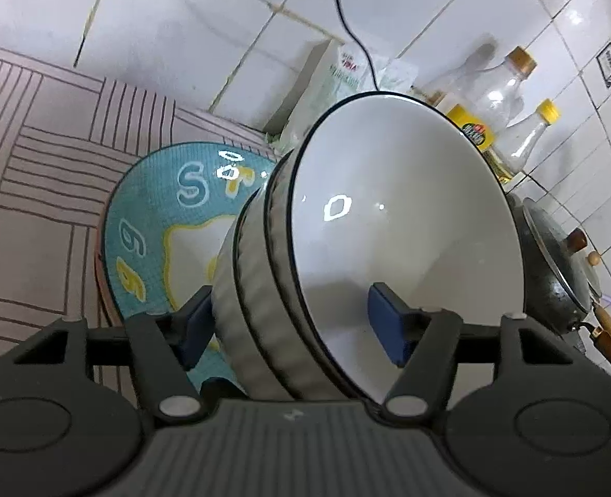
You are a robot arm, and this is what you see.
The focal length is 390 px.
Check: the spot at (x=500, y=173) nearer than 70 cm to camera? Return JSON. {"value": true}
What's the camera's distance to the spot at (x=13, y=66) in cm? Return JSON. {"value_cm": 22.6}
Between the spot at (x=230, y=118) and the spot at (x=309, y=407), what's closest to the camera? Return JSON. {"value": "spot at (x=309, y=407)"}
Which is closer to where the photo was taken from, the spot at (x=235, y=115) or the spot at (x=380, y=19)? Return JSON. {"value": "spot at (x=380, y=19)"}
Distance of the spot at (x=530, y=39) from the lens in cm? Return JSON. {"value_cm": 38.2}
